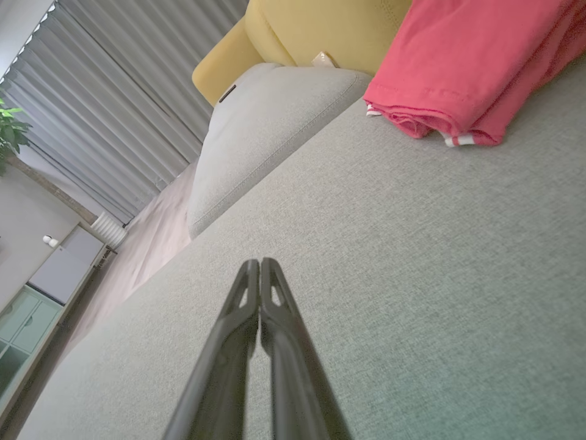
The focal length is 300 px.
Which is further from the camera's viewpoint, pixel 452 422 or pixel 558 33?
pixel 558 33

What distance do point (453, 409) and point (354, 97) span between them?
615 millimetres

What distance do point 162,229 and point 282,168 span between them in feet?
7.35

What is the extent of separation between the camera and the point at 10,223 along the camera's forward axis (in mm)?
2478

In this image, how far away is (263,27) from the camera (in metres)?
1.59

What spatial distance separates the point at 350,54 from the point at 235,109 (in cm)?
60.5

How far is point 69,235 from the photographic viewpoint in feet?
8.44

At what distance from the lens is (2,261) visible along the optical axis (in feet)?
7.20

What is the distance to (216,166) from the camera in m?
0.79

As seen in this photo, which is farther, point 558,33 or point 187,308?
point 187,308

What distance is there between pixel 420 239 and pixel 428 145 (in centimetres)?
9.4

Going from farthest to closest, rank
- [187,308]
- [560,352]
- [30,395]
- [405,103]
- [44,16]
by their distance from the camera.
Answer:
1. [44,16]
2. [30,395]
3. [187,308]
4. [405,103]
5. [560,352]

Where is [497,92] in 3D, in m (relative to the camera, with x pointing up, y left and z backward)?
(0.077, -0.124, -0.201)

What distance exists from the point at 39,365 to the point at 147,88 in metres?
2.97

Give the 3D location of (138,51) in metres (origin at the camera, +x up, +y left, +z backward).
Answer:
(1.840, 1.677, -3.192)

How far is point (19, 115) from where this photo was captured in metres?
3.01

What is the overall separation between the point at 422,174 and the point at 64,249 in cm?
306.0

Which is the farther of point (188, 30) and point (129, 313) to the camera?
point (188, 30)

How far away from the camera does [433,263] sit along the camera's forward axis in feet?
0.59

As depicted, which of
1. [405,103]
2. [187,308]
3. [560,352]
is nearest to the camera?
[560,352]

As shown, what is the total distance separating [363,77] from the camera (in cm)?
66.9

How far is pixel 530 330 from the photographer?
0.442 ft

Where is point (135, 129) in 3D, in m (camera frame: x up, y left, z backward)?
(1.104, 1.906, -3.514)
